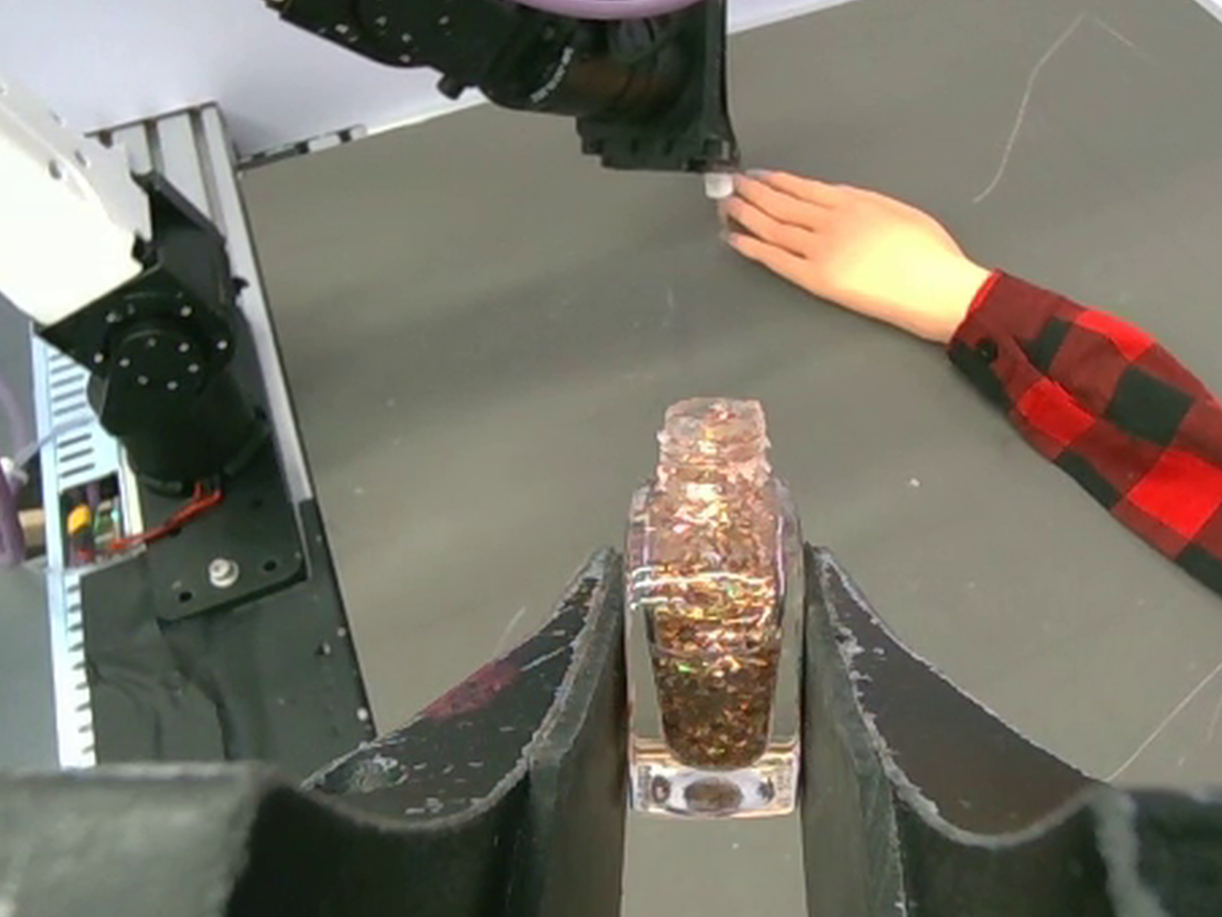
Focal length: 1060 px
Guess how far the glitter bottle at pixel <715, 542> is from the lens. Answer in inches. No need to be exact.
The depth is 5 inches.
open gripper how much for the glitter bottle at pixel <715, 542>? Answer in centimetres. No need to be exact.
Maybe 2 centimetres.
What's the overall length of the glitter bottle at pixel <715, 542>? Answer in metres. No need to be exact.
Approximately 0.05 metres.
